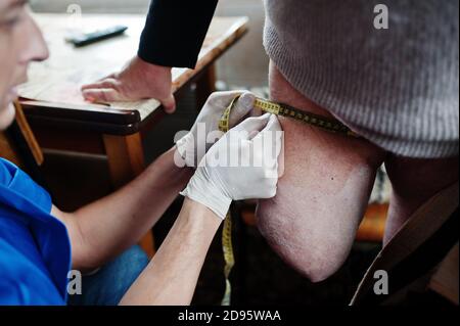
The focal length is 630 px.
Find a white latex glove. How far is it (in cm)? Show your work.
Position in the image: (239, 174)
Endpoints: (200, 202), (280, 126)
Size in the image = √((280 − 200)² + (202 − 126)²) = 110 px
Physical size ≈ 16.3 cm
Distance = focal length × physical size ÷ size in the image = 630 × 16.3 ÷ 110 = 93.4 cm
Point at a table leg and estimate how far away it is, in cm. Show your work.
Position in the image: (127, 169)
Endpoints: (119, 136), (150, 257)
Size in the image = √((150 − 119)² + (257 − 136)²) = 125 px
Physical size ≈ 22.0 cm
Distance = focal length × physical size ÷ size in the image = 630 × 22.0 ÷ 125 = 110.9 cm
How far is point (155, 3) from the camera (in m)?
1.032
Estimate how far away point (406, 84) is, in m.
0.768
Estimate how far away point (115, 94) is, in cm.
108.5
